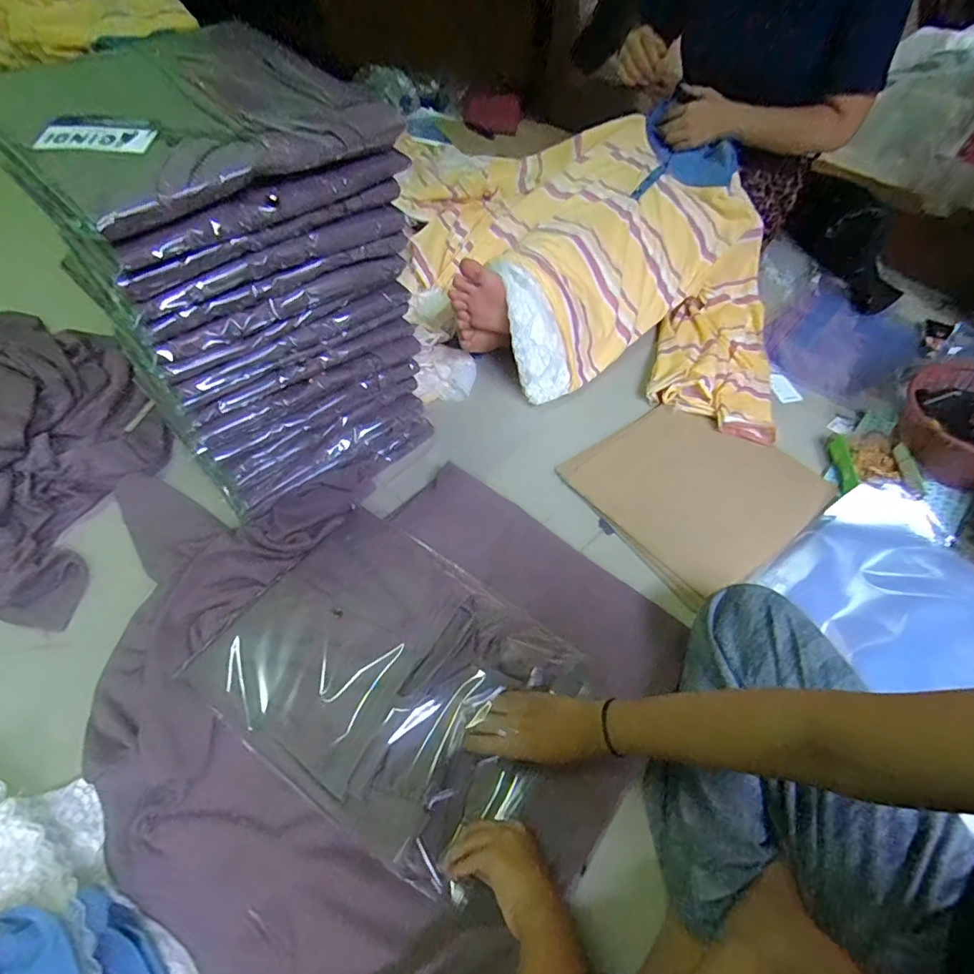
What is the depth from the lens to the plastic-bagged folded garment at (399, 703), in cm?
52.9
